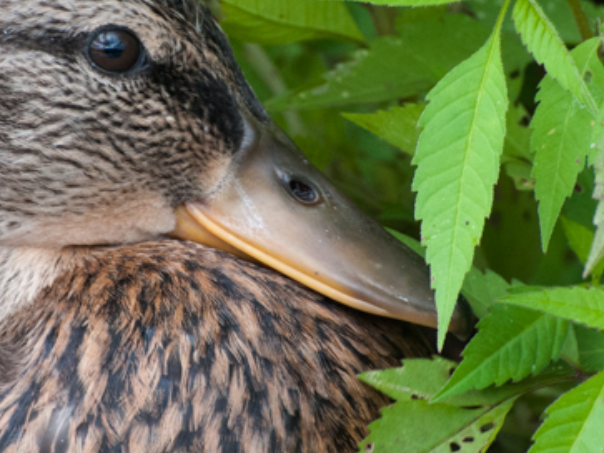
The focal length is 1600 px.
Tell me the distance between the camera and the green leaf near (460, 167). 26.5cm.
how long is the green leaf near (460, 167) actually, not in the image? 5.2cm.
